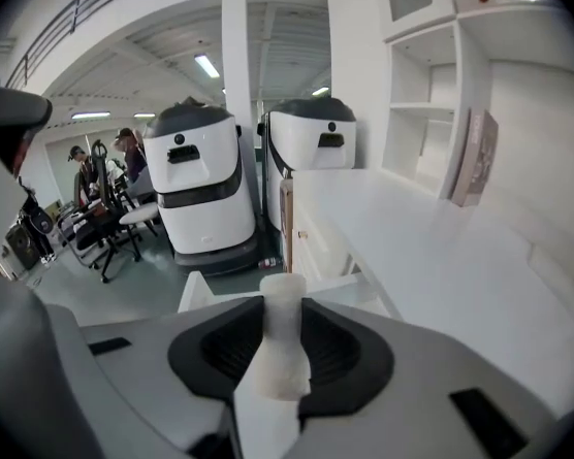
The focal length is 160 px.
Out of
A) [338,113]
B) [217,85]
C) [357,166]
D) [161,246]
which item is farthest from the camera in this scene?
[217,85]

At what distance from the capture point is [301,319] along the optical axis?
10.7 cm

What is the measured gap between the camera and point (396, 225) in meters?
0.242

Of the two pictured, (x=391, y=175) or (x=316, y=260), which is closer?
(x=316, y=260)

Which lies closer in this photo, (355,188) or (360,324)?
(360,324)

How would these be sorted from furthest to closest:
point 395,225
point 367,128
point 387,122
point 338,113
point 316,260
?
point 367,128 > point 338,113 > point 387,122 > point 316,260 > point 395,225

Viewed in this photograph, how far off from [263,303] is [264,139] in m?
1.156

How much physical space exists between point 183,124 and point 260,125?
613 millimetres

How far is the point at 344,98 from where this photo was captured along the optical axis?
3.290 ft

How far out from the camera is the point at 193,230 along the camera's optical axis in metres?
0.874

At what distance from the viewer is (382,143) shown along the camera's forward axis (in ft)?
1.664

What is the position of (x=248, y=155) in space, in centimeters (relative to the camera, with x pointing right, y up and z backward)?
(-37.0, 70.9, -137.5)

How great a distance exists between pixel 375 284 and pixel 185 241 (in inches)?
41.96

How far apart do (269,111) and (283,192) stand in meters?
0.607

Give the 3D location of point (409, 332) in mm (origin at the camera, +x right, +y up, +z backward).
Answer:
(58, -49, -56)

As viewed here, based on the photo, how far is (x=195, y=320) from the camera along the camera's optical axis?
0.068 meters

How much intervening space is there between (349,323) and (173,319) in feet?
0.301

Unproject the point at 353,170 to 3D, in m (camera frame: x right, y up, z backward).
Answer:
(0.255, 0.224, -0.548)

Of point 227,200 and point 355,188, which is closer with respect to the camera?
point 355,188

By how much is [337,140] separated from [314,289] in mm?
881

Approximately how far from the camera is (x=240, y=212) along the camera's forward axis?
3.122 ft

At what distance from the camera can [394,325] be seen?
6.4 cm

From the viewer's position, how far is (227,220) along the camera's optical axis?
912 millimetres
